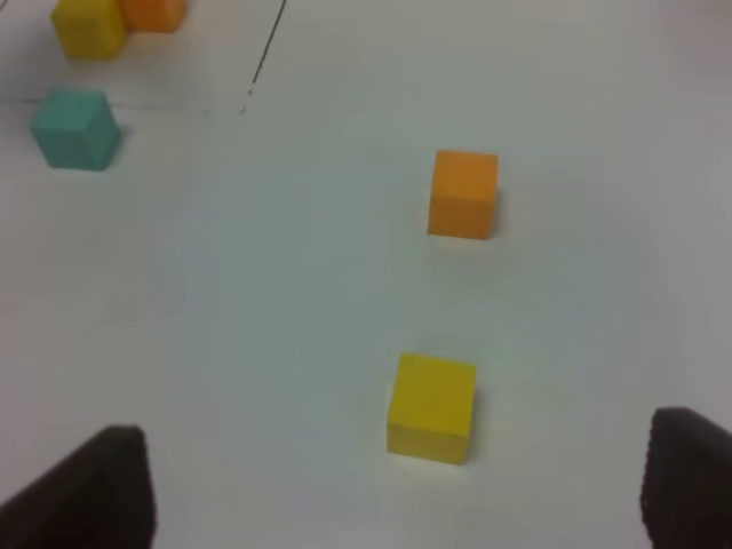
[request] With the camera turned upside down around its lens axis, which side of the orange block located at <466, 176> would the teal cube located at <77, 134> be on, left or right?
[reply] right
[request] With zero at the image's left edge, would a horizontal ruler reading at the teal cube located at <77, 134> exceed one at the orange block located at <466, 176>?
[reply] no
